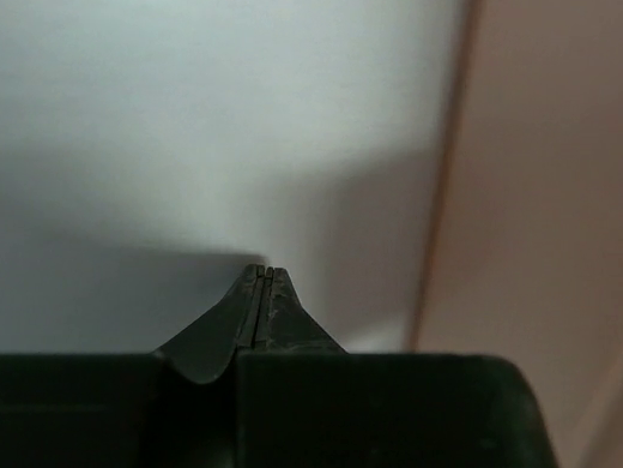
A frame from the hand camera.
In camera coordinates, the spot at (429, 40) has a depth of 15.6 centimetres.
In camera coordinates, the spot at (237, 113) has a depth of 12.1 centimetres.
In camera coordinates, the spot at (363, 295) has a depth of 20.3 centimetres.
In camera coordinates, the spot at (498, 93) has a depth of 16.0 centimetres.
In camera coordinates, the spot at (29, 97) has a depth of 8.8 centimetres.
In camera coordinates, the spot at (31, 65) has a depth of 8.6 centimetres.
